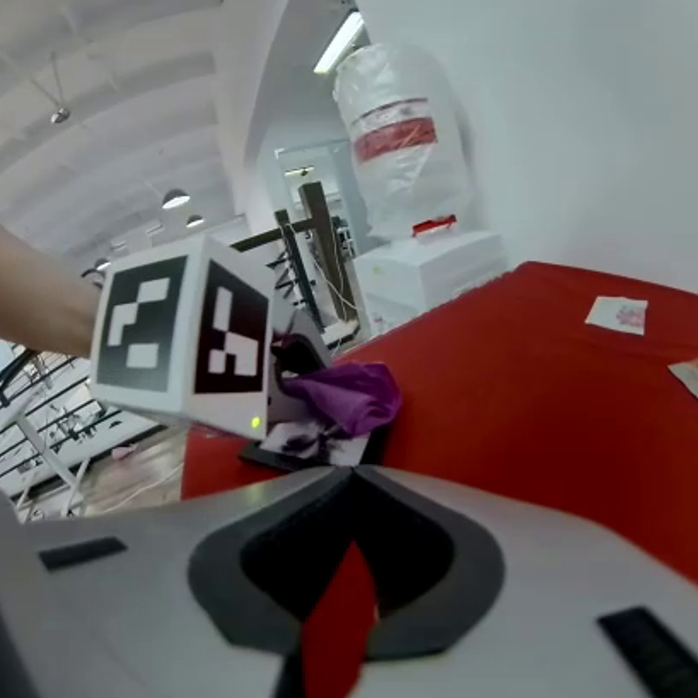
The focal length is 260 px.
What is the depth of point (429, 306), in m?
0.521
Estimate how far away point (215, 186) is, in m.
4.097
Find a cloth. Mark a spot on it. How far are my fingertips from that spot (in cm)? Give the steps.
Where the fingertips would meet: pixel (332, 460), depth ~ 10.7 cm
Cloth: pixel (355, 398), depth ~ 20.4 cm
Forward = object depth - fingertip depth = 20.4 - 10.7 = 9.7 cm
Right of the fingertips ~ 1.3 cm
Down from the fingertips ~ -0.6 cm
Distance = sqrt(forward**2 + right**2 + down**2) = sqrt(9.7**2 + 1.3**2 + (-0.6)**2) = 9.8 cm
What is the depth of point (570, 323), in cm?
30.8
